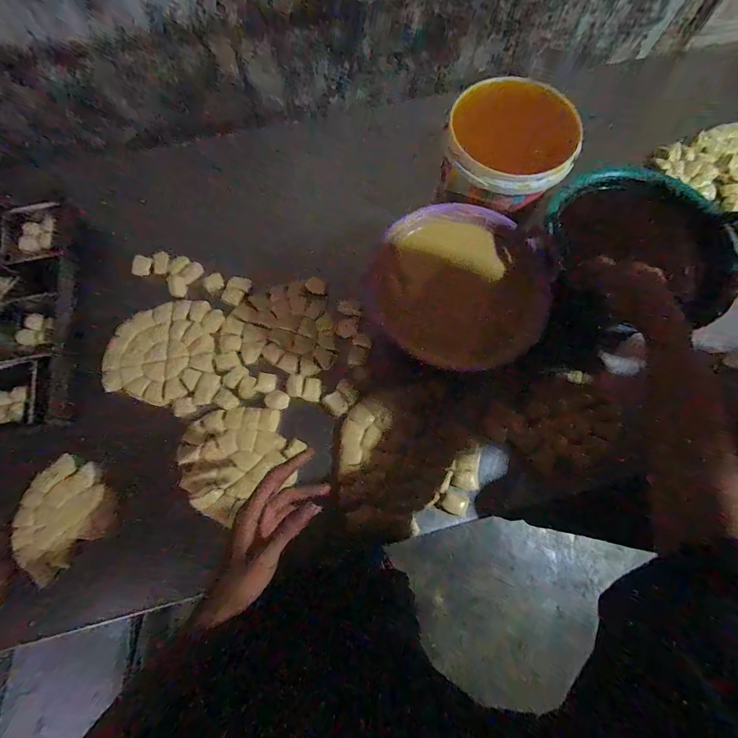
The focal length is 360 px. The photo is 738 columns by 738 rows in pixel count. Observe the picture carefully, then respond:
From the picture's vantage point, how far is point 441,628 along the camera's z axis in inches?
48.42

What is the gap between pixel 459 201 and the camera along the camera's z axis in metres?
0.633

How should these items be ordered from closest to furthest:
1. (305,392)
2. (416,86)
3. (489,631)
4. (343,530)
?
(343,530) < (305,392) < (416,86) < (489,631)

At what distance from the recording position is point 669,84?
122.6 cm

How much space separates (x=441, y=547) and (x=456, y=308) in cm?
116.6

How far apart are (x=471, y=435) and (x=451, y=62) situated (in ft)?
3.619

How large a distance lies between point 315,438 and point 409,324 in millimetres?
251

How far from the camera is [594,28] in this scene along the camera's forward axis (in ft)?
3.467

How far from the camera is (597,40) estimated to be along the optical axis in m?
1.091

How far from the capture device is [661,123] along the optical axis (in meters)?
1.280

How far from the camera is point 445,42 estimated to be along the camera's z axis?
1001 millimetres

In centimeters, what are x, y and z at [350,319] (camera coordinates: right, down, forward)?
(-3.3, -8.9, 65.1)

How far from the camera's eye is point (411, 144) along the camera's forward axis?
48.48 inches

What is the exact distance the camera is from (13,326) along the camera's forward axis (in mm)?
607

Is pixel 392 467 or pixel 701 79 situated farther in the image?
pixel 701 79

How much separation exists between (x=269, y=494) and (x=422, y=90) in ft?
4.088

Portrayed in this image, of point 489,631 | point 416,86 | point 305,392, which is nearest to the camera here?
point 305,392

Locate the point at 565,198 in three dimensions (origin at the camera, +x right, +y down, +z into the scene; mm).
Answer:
(327, -284, 601)

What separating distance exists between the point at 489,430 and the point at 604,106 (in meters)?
1.405

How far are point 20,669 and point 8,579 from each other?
0.119 meters

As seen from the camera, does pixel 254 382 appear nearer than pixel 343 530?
No

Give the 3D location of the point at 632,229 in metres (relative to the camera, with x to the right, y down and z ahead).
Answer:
(0.409, -0.216, 0.561)

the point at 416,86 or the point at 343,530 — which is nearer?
the point at 343,530
